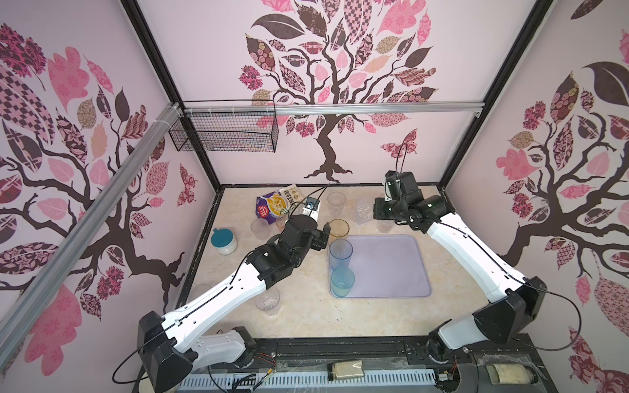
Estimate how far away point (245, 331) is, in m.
0.686
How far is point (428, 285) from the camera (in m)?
0.893
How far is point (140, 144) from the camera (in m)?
0.725
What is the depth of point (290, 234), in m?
0.514
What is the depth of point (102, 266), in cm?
60.8
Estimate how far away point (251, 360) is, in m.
0.732
